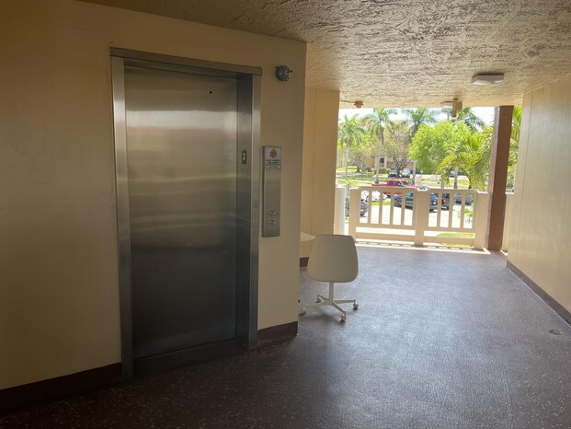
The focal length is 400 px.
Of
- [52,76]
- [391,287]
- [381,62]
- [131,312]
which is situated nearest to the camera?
[52,76]

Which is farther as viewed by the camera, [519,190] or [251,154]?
[519,190]

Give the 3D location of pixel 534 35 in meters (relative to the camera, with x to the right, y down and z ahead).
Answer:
(1.75, -1.26, 2.82)

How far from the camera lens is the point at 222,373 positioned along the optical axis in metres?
2.90

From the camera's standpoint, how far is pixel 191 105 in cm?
296

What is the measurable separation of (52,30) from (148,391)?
2.28 m

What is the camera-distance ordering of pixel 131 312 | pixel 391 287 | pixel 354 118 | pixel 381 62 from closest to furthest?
pixel 131 312, pixel 381 62, pixel 391 287, pixel 354 118

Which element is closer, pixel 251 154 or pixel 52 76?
pixel 52 76

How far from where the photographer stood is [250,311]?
3243 millimetres

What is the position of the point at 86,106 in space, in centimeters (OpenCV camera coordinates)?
(-120, -65, 244)

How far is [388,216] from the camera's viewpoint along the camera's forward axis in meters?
7.33

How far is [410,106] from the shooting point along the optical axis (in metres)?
6.82

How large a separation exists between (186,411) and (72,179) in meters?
1.57

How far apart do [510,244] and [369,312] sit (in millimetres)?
3010

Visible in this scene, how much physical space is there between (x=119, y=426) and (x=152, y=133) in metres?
1.85

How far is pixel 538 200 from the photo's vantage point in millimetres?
4844

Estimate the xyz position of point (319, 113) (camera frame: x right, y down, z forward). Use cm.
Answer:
(47, -139, 556)

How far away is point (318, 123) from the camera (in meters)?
5.57

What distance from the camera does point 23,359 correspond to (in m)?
2.46

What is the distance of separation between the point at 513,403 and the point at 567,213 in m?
2.29

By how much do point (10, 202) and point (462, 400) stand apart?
3.01 metres

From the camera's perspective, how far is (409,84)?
4.78 metres
